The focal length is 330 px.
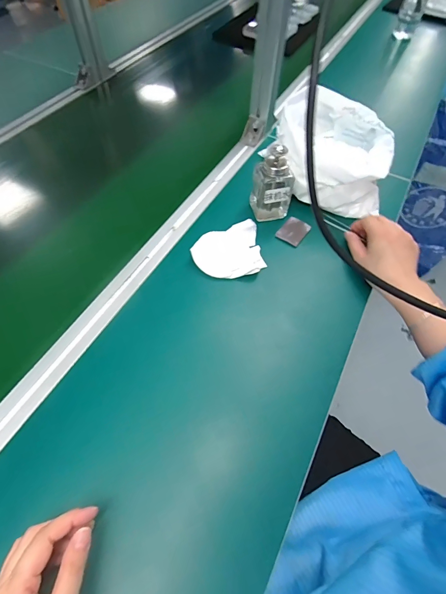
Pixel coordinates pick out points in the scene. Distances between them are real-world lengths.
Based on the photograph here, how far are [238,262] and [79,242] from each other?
79.3 centimetres

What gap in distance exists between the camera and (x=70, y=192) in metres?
1.071

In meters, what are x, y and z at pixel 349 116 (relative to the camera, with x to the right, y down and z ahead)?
(0.205, -0.295, 0.534)

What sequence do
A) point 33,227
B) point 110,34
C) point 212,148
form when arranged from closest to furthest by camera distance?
point 33,227 → point 212,148 → point 110,34

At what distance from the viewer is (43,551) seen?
26.6 centimetres

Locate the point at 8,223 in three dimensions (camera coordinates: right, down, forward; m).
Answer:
(-0.629, -0.216, 0.961)

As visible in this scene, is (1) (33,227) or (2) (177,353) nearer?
(2) (177,353)

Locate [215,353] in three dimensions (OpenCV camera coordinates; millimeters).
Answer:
(-11, 82, 474)

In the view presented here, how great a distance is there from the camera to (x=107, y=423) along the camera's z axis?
39.7cm

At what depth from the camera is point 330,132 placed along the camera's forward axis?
0.587m

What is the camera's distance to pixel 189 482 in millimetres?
408

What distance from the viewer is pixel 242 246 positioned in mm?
512

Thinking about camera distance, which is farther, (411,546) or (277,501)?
(277,501)

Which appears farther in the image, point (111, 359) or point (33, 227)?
point (33, 227)

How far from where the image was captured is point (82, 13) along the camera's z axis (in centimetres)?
66.0

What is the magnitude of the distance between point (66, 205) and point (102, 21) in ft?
3.436

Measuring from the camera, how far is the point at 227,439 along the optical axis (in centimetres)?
43.9

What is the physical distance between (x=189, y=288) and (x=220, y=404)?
173mm

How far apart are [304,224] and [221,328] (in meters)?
0.224

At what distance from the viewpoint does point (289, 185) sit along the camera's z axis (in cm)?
50.5

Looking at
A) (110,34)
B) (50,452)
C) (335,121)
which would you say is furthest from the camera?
(110,34)

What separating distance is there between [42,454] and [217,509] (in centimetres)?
21.4

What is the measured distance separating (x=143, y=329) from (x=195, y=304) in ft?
0.271
